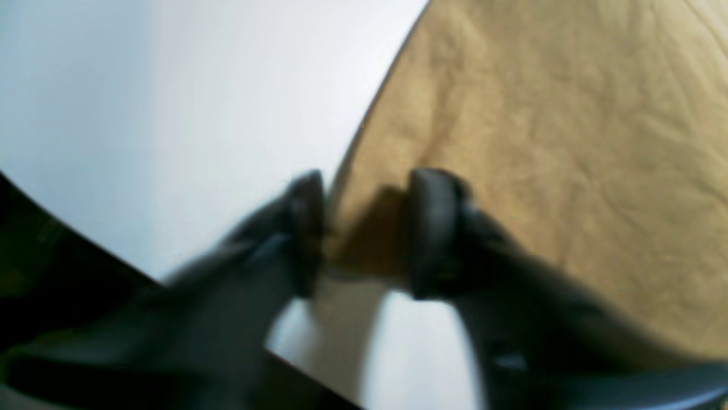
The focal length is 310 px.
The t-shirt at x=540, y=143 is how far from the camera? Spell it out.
one hundred thirty-seven millimetres
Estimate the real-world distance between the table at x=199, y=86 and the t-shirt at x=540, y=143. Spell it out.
one hundred forty-one millimetres
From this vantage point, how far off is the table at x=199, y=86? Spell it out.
one hundred thirteen millimetres
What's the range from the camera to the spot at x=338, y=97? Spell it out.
one hundred twenty-three millimetres
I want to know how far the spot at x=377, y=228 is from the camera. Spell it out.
one hundred twenty-one millimetres
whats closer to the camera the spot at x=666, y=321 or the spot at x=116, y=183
the spot at x=116, y=183
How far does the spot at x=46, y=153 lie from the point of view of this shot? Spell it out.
one hundred five millimetres
